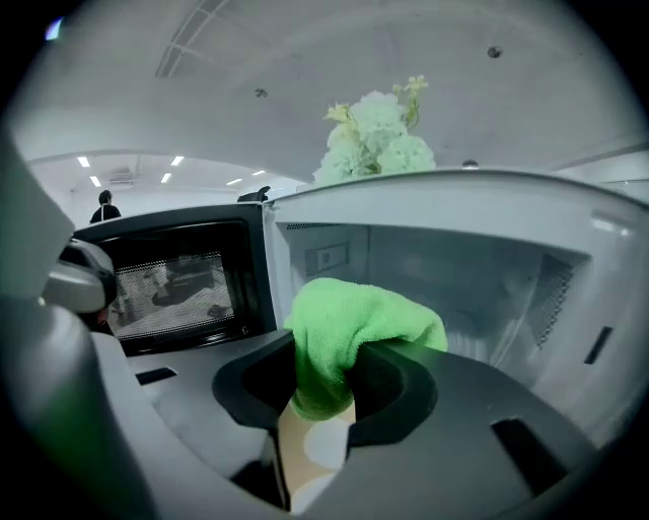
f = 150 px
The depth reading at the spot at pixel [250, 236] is 197 millimeters.
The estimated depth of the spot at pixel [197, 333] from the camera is 180 millimeters.
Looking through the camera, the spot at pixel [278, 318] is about 241 millimeters away.
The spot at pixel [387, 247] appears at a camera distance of 366 millimeters.
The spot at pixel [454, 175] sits 57 millimeters from the camera.
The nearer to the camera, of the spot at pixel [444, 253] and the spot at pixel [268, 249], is the spot at pixel [268, 249].
